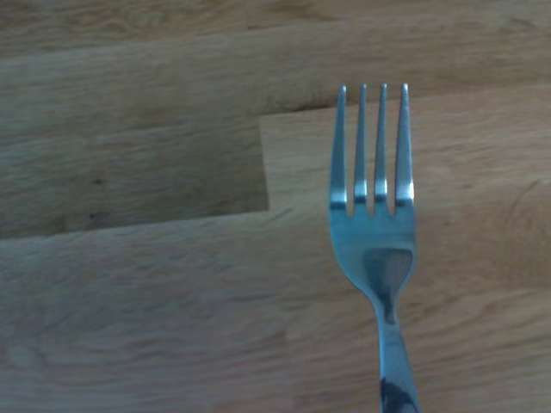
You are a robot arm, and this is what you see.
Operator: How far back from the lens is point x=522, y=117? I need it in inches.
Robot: Maybe 10.1 inches.
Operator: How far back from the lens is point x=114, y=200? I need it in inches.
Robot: Maybe 9.8 inches.
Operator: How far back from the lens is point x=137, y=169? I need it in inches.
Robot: Maybe 10.0 inches.
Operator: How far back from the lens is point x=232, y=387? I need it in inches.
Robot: Maybe 8.9 inches.
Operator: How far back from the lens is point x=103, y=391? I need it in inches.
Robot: Maybe 8.9 inches.
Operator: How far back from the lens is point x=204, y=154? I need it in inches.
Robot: Maybe 10.1 inches.
